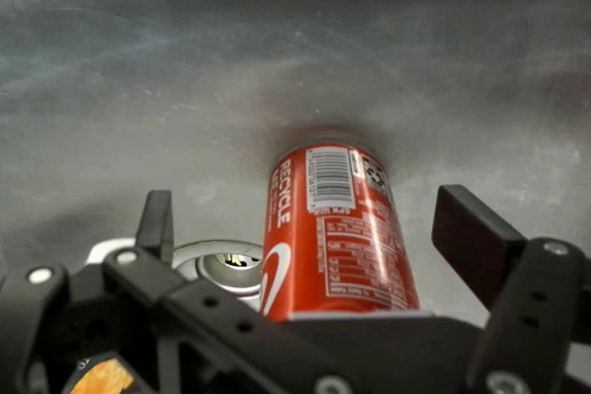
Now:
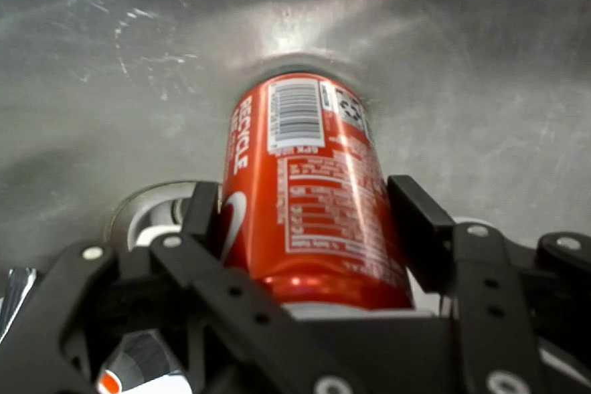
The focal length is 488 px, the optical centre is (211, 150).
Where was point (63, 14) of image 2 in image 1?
[114, 96]
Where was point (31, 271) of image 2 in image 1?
hidden
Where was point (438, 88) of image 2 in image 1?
[432, 161]
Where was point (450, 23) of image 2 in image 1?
[441, 111]
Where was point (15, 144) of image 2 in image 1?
[58, 202]
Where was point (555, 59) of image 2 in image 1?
[527, 141]
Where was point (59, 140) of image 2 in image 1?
[98, 199]
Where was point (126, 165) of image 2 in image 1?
hidden
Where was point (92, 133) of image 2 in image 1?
[128, 193]
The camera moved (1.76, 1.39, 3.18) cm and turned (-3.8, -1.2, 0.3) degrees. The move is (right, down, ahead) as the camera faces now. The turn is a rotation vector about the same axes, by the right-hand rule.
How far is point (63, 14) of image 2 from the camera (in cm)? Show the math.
In image 1: (114, 96)
Lens distortion: small
With the camera's turn undone = (114, 96) rotated by (3.8, 1.2, -0.3) degrees = (123, 64)
Parallax in x = 123 − 63 = 60 px
Pixels from centre = 123 − 211 = -88 px
Depth = (focal length × move right − pixels from centre × move ahead) ÷ parallax = (488 × 1.76 − (-88) × 3.18) ÷ 60 = (858.88 − (-279.84)) ÷ 60 = 1138.72 ÷ 60 = 19.0 cm
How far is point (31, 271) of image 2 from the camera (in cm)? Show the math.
In image 1: hidden, so can't triangulate
Estimated depth ≈ 21.6 cm
